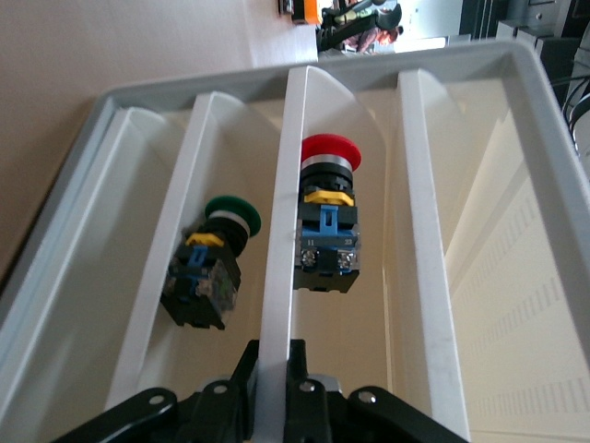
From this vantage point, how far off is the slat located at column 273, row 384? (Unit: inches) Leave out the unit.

5.1

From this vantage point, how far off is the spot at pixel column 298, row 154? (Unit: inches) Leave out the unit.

7.3

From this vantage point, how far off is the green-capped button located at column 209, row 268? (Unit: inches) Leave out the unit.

7.3

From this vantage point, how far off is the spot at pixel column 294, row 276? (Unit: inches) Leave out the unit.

6.4

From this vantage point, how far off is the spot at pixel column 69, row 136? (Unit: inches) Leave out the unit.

9.3

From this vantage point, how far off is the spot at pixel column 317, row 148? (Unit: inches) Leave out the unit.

7.6

